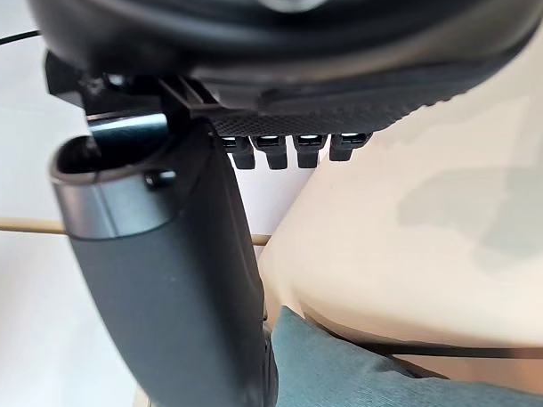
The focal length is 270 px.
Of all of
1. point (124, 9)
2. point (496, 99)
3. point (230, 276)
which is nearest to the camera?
point (124, 9)

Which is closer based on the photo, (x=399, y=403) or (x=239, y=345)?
(x=239, y=345)

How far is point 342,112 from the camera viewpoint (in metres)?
0.071

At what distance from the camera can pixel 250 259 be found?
80 millimetres

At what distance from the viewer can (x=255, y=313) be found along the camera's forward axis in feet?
0.261

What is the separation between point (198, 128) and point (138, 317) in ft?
0.150

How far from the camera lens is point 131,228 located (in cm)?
5.4

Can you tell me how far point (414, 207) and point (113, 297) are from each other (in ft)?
0.926

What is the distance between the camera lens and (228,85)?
0.170 feet

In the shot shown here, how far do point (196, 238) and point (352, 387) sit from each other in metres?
0.287

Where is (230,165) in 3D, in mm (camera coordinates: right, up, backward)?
(-11, 10, -74)

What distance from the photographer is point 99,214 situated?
0.053m

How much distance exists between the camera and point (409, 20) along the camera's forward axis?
43 millimetres

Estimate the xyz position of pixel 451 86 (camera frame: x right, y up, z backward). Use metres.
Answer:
(0.036, 0.023, -0.053)

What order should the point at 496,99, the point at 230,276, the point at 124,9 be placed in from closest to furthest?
1. the point at 124,9
2. the point at 230,276
3. the point at 496,99

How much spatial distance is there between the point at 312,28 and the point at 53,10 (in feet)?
0.143

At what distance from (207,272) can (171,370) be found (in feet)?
0.102

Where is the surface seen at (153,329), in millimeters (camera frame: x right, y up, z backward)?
(-28, -30, -64)

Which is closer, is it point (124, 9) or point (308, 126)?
point (124, 9)

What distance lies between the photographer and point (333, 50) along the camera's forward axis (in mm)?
46

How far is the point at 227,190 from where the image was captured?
0.068 meters

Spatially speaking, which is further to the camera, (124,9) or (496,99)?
(496,99)
